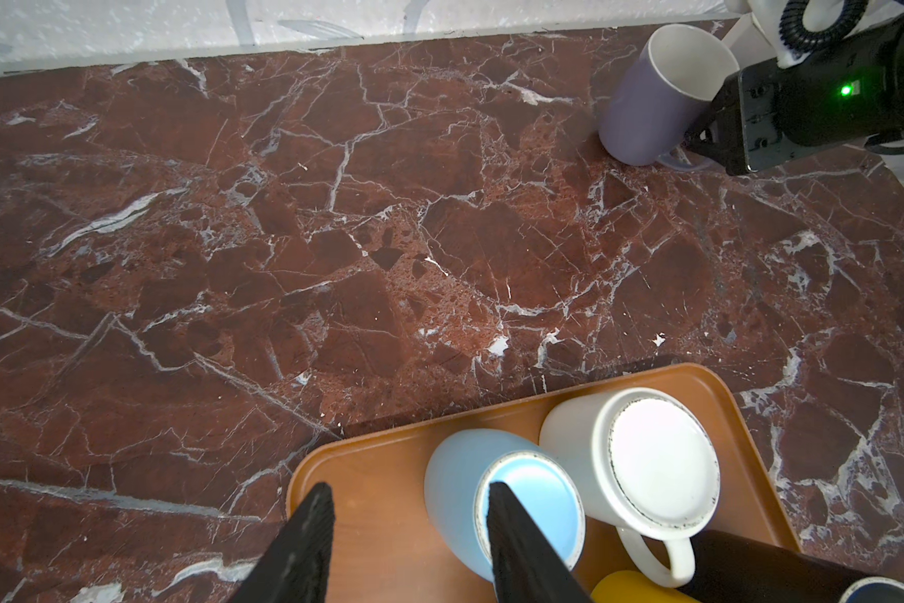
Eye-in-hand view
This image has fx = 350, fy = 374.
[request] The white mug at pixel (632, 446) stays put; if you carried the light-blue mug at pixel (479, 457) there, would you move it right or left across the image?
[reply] right
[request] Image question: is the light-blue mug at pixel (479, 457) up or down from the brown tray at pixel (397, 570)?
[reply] up
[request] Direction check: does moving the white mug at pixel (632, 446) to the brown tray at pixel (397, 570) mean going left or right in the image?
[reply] left
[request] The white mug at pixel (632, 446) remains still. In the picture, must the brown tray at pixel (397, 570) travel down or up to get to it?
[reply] up
